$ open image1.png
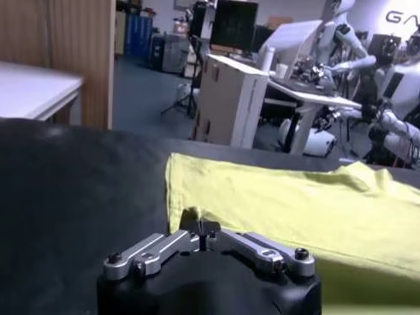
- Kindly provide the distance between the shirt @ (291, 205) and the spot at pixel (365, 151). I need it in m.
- approx. 3.63 m
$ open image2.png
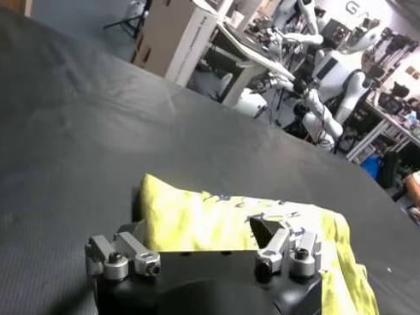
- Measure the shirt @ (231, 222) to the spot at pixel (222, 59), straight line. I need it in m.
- approx. 3.90 m
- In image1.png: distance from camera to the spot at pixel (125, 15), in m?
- approx. 6.86 m
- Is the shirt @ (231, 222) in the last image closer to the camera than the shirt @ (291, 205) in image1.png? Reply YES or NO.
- YES
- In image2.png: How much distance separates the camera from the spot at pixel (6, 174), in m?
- approx. 0.23 m
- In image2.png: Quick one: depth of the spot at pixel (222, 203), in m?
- approx. 0.31 m
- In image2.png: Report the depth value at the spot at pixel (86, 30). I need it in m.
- approx. 2.71 m
